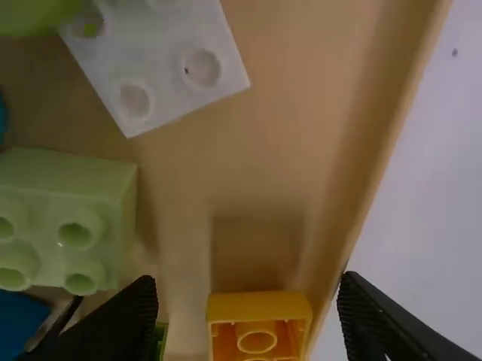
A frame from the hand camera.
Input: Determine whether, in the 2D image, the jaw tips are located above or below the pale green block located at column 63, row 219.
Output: Below
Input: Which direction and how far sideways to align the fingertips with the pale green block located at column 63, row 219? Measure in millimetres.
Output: Left: 42 millimetres
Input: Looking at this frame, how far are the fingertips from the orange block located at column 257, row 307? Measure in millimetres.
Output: Approx. 8 millimetres
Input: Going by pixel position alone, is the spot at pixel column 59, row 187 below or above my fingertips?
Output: Above
